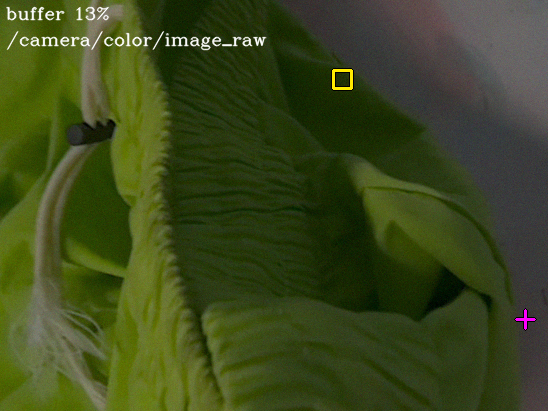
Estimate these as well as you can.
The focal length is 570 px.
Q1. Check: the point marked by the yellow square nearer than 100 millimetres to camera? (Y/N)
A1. N

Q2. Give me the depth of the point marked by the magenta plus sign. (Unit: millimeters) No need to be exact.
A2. roughly 261 millimetres

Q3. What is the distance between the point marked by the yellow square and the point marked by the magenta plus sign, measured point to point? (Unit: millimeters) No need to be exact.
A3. roughly 132 millimetres

